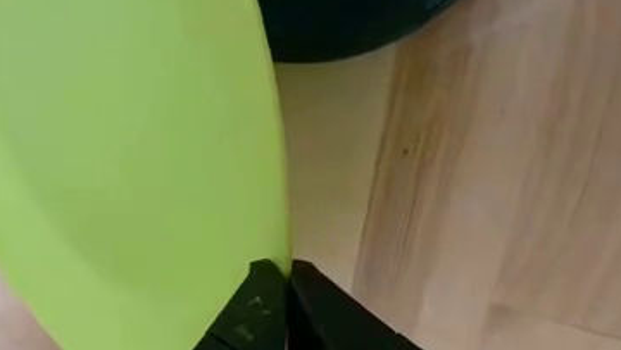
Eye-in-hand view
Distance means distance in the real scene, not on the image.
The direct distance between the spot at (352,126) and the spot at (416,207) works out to 4 centimeters.
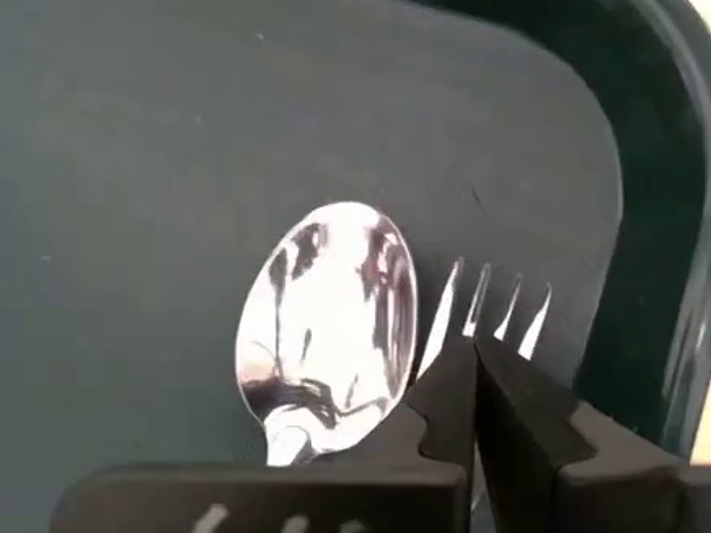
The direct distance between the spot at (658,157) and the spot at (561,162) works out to 2 centimeters.
